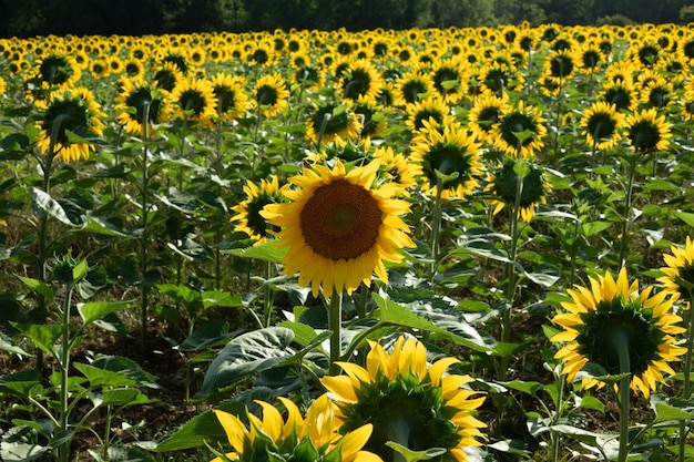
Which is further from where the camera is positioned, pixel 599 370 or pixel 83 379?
pixel 83 379

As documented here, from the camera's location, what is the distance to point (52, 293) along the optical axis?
7.26 ft

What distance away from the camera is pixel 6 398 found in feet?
9.96

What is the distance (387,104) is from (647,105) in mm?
2195

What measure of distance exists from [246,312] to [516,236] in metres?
1.38

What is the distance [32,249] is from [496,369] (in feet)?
9.15

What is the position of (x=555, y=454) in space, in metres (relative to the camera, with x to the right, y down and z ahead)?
(0.61, 0.65, 2.28)

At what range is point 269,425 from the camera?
855 mm

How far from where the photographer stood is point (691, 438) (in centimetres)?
271

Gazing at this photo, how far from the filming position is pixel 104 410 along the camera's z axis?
3.07 m

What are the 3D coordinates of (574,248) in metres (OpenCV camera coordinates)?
(0.88, 0.07, 3.04)

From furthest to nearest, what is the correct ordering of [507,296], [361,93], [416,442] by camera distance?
1. [361,93]
2. [507,296]
3. [416,442]

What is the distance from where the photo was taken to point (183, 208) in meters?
3.58

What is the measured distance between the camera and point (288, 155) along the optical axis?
180 inches

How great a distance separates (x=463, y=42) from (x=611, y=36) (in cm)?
258

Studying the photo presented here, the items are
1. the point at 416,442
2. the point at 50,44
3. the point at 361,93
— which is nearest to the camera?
the point at 416,442

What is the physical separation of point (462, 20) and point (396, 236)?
3886 cm

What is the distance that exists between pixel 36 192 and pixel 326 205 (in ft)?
5.67

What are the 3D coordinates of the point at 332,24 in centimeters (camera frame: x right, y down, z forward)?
(-53, -728, 2778)

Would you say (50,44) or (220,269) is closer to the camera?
(220,269)

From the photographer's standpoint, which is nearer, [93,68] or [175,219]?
[175,219]

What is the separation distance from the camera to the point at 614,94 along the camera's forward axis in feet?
17.0

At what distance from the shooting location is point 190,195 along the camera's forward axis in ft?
12.1
